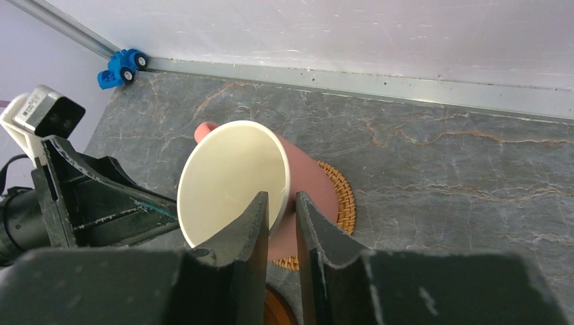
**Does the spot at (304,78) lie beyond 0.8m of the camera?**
no

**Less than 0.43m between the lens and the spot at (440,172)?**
yes

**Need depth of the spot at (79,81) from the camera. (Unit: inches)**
22.5in

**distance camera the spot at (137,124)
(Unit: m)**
0.475m

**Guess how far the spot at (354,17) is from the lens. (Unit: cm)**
22.5cm

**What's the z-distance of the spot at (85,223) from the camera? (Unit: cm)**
22.8cm

